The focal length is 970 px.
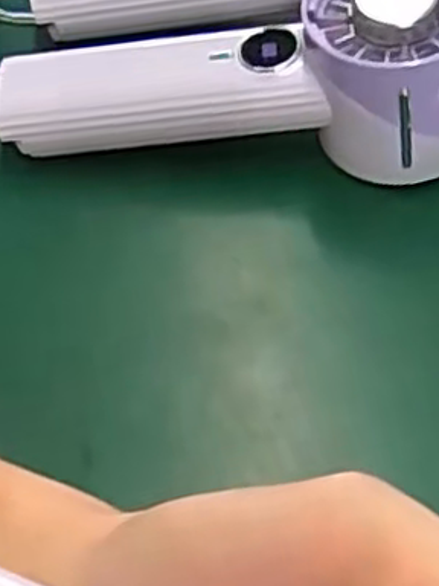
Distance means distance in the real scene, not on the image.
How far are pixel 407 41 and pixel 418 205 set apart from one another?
66 mm

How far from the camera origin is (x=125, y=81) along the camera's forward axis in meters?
0.348

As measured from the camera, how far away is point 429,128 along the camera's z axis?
0.333m

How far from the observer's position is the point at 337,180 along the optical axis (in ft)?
1.187

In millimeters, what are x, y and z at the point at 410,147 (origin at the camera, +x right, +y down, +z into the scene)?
(67, -51, 334)

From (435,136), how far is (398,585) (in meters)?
0.213

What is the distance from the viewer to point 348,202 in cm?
35.9

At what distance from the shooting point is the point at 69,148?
364 millimetres

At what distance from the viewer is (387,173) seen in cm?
34.8

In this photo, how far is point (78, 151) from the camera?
36.4cm

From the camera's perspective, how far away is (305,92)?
13.24 inches

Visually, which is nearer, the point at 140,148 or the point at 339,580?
the point at 339,580

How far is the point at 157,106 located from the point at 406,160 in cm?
9.0

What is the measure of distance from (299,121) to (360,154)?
0.025m

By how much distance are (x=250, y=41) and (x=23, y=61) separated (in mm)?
87

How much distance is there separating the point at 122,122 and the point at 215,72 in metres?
0.038

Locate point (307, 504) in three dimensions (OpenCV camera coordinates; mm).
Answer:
(15, 37, 168)

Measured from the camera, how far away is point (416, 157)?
341 mm

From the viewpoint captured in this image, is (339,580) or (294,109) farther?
(294,109)

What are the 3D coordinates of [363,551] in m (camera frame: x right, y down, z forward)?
(0.024, 0.043, 0.160)
